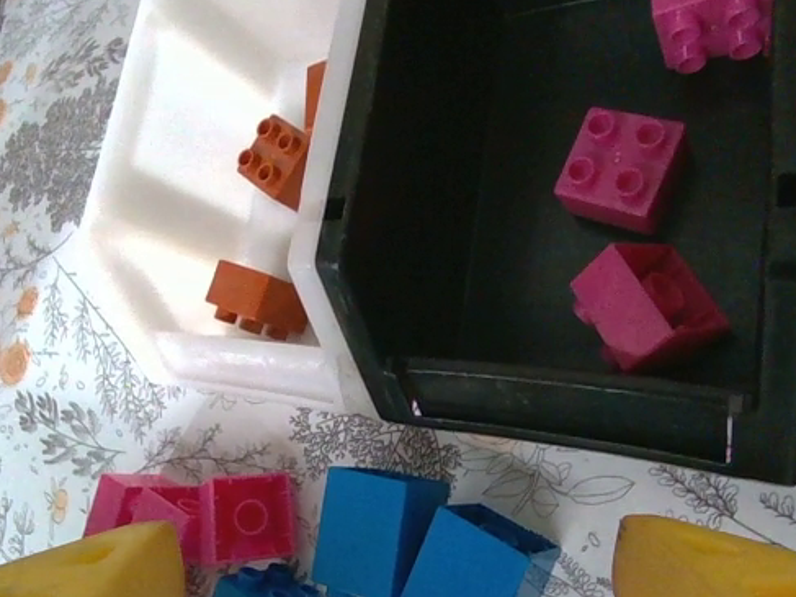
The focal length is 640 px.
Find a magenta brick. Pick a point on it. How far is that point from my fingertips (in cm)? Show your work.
Where the fingertips would meet: at (398, 551), depth ~ 9.3 cm
Magenta brick: at (623, 162), depth ~ 20.0 cm
Ahead = object depth - fingertip depth = 20.0 - 9.3 = 10.7 cm
Right of the fingertips ~ 7.2 cm
Down from the fingertips ~ -8.2 cm
Straight-line distance = sqrt(ahead**2 + right**2 + down**2) = sqrt(10.7**2 + 7.2**2 + (-8.2)**2) = 15.3 cm
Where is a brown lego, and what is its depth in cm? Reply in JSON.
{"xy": [252, 300], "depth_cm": 25.5}
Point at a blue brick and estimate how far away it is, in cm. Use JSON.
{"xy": [478, 578], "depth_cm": 18.5}
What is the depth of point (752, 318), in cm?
18.8
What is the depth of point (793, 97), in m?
0.127
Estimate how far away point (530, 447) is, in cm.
21.8
